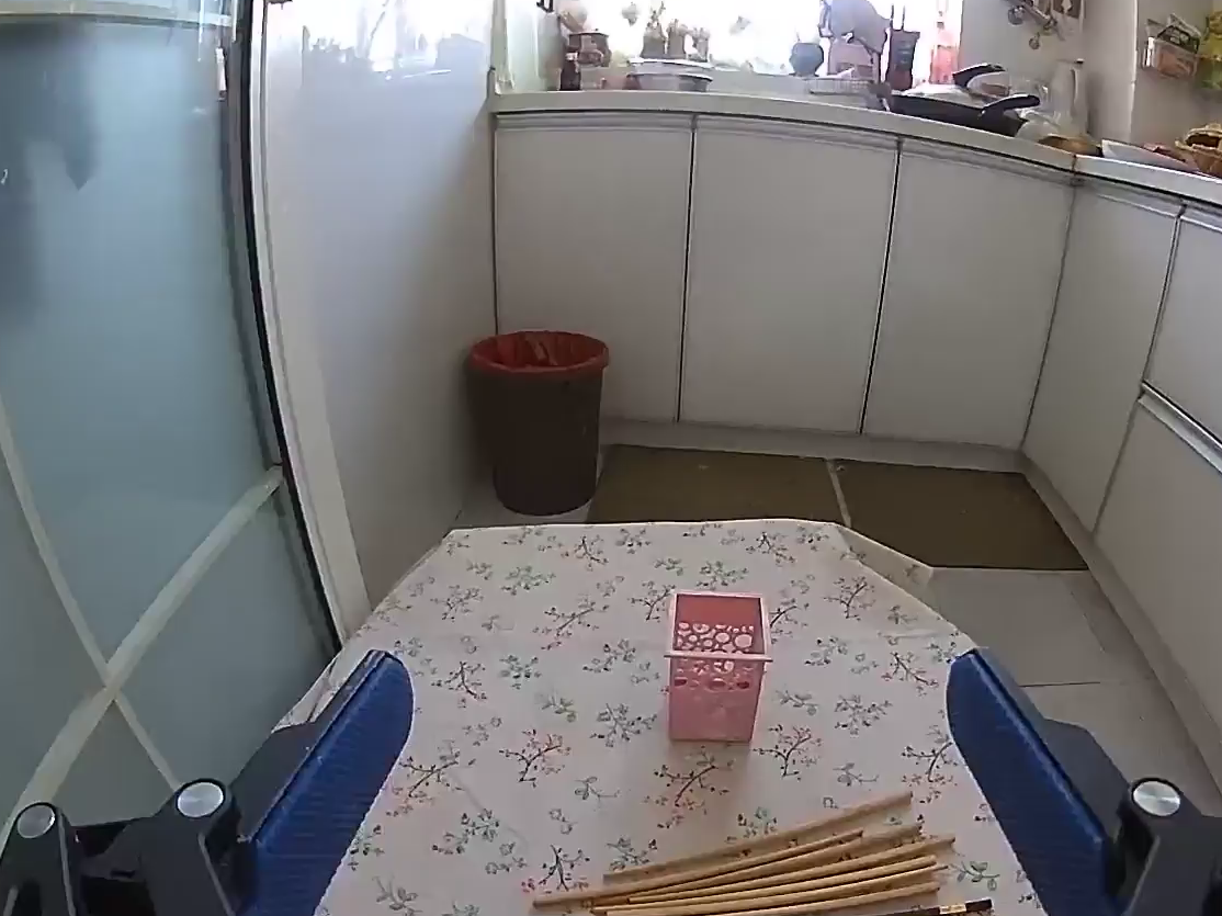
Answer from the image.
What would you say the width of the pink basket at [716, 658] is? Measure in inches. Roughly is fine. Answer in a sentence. To grasp the pink basket at [716, 658], the gripper must open about 3 in.
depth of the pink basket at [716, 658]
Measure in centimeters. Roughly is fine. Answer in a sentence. Seen from the camera, the pink basket at [716, 658] lies at a depth of 47 cm.
